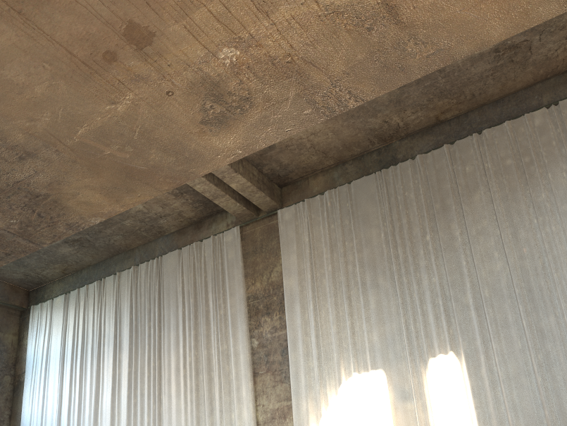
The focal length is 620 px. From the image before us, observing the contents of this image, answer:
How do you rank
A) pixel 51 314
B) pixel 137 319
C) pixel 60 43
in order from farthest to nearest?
pixel 51 314, pixel 137 319, pixel 60 43

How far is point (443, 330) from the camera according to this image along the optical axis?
11282mm

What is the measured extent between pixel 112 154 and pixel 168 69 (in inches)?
35.7

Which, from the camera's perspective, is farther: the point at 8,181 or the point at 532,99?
the point at 532,99

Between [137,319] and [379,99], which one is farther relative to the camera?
[137,319]

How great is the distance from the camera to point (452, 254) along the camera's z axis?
38.7 ft

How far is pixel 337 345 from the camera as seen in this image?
40.1 ft

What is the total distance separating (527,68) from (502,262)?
12.3ft

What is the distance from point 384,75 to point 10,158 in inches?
99.1

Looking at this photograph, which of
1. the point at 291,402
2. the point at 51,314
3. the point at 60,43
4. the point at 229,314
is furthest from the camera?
the point at 51,314

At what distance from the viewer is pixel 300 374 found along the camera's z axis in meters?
12.5

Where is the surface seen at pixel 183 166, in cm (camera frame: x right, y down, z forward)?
(-71, -33, 448)

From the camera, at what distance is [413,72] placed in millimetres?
3856

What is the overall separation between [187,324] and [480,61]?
8.46 m

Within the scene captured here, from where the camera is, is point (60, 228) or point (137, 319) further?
point (137, 319)

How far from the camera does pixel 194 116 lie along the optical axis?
13.2 ft

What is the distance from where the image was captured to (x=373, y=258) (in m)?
12.7

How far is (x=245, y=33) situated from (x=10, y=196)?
7.57ft

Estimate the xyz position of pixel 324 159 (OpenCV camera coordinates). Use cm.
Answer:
(91, -118, 1413)

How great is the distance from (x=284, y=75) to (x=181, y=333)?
11.7m

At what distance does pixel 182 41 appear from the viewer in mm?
3500

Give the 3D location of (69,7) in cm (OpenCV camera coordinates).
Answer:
(-108, -102, 325)

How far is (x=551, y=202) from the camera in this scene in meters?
11.2
